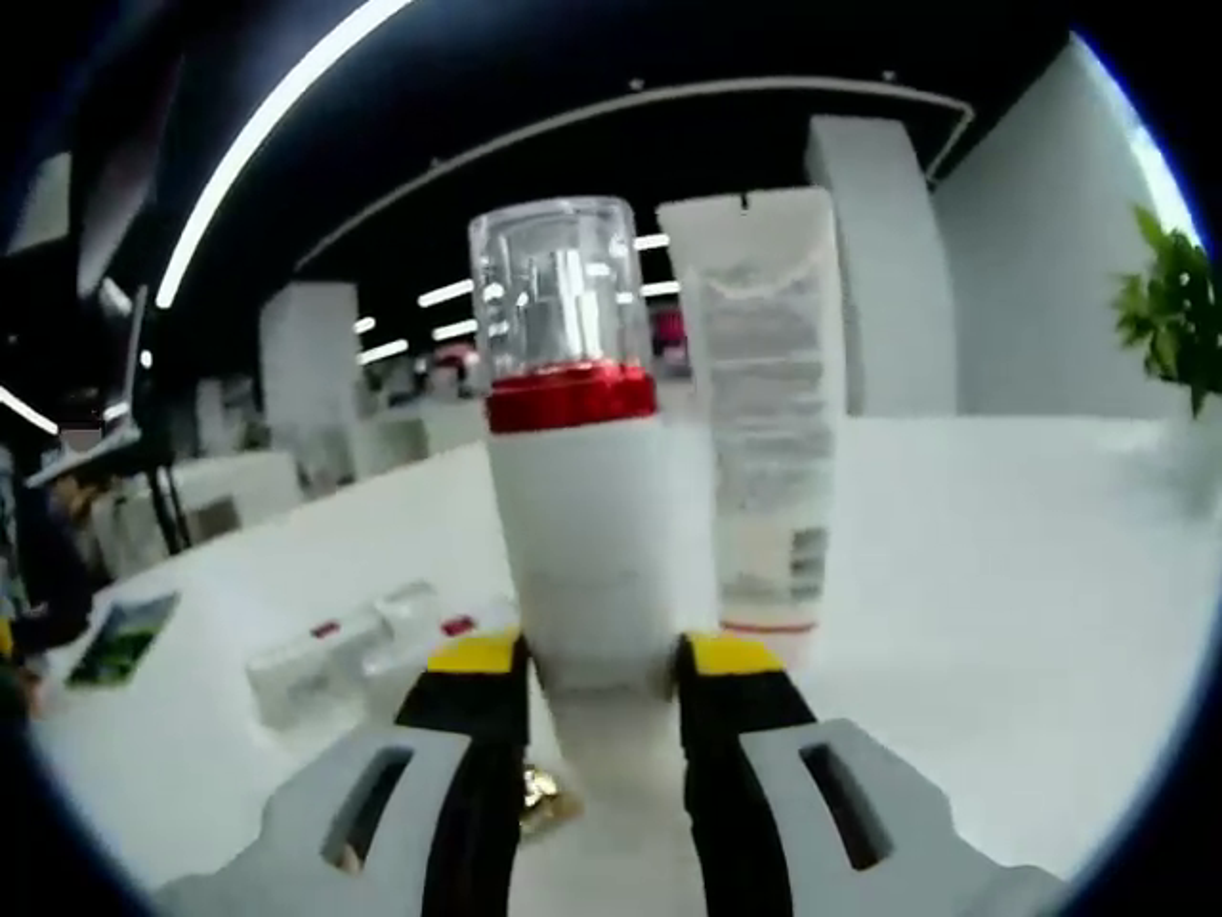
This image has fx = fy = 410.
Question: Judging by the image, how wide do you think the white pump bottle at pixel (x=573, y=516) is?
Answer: 3.7 centimeters.

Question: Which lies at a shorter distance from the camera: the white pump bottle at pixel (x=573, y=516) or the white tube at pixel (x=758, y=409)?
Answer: The white pump bottle.

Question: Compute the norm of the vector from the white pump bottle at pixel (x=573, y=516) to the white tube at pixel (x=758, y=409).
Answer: 7.1 centimeters.

